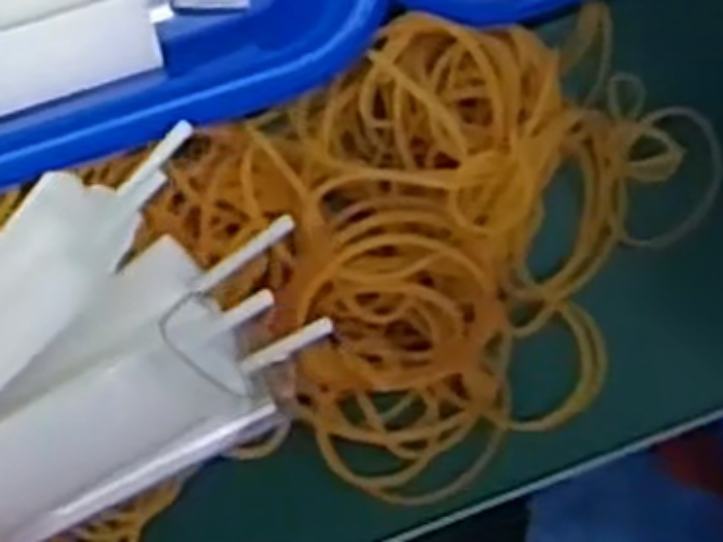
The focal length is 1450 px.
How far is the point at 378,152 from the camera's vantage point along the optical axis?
35.2 cm

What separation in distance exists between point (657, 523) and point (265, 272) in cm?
24.4

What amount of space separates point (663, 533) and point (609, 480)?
3.4 centimetres

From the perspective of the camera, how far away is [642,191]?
37.2cm

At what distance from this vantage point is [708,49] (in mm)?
387

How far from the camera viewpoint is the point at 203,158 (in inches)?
12.87

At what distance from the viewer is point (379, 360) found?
0.346 metres

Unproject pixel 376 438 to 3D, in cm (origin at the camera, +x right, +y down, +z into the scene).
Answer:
(0.3, 4.0, 35.5)

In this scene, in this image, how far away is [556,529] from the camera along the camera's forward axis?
18.20 inches

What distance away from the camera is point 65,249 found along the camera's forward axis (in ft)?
0.716

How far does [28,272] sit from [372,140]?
14.5cm

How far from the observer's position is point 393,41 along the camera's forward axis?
0.331 m

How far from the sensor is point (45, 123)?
1.066 ft

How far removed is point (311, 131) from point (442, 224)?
0.119ft

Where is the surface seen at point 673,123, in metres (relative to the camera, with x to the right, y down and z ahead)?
(0.074, -0.035, 0.369)

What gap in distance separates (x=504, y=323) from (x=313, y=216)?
0.178 ft

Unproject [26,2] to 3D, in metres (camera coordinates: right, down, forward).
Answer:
(-0.075, -0.060, 0.320)
